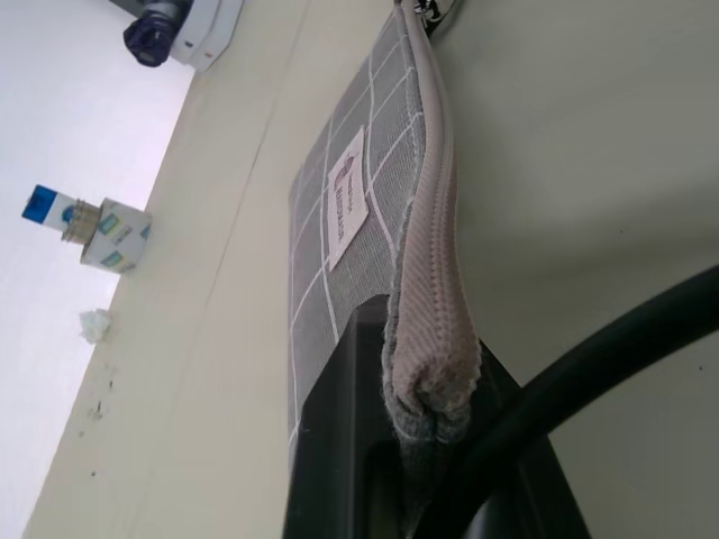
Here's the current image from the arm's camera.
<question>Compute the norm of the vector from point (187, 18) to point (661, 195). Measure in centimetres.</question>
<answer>about 60.1 centimetres</answer>
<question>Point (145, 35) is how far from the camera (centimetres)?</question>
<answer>about 54.2 centimetres</answer>
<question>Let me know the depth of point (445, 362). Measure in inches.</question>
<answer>about 2.4 inches</answer>
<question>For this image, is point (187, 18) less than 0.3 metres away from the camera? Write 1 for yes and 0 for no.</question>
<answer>0</answer>
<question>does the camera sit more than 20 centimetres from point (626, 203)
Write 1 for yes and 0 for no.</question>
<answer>0</answer>
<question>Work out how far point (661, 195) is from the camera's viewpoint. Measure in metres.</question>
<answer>about 0.100 metres</answer>
